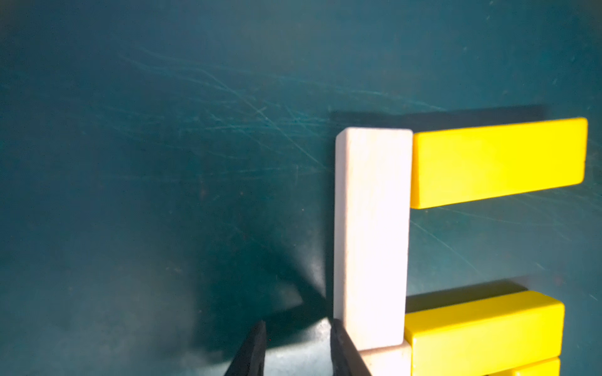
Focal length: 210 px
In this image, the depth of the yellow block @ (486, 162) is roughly 9 cm.
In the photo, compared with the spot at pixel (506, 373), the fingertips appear higher.
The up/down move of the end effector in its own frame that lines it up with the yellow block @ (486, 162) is 6 cm up.
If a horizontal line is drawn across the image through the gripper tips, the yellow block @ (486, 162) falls above it.
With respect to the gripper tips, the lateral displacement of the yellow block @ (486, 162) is 8 cm to the right.
